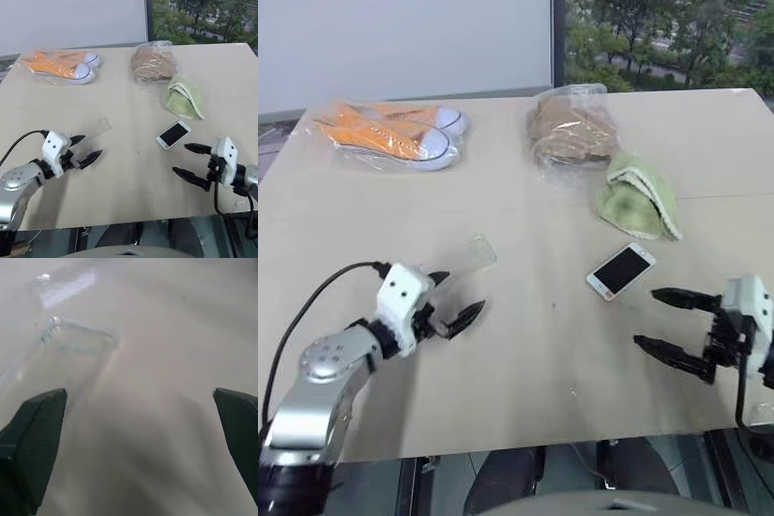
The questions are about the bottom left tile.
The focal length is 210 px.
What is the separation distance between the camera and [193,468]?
103 millimetres

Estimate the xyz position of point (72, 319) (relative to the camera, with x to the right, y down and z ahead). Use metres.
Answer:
(-0.047, -0.055, 0.172)

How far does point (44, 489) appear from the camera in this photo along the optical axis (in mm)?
70

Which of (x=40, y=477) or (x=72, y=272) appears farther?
(x=72, y=272)

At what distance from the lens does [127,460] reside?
105mm

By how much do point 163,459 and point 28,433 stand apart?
69 mm

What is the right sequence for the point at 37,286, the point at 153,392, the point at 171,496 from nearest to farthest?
1. the point at 171,496
2. the point at 153,392
3. the point at 37,286

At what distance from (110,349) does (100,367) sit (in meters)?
0.018

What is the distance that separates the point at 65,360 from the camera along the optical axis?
147 millimetres

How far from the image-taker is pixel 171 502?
3.74 inches

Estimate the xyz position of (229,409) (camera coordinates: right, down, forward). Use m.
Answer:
(0.041, 0.009, 0.087)

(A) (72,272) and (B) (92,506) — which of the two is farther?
(A) (72,272)

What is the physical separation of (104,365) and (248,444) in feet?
0.324

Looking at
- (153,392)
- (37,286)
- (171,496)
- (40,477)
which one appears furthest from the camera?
(37,286)

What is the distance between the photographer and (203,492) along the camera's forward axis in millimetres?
96

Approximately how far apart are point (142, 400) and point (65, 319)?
0.098 m

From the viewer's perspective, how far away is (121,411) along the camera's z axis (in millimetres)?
123

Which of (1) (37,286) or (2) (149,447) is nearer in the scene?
(2) (149,447)

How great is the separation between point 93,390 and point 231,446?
82mm

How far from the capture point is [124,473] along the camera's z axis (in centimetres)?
10.1

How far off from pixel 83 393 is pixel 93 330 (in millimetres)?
59

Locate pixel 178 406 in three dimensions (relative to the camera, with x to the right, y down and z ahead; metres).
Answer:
(0.028, 0.011, 0.124)

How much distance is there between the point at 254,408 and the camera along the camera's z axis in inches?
2.81
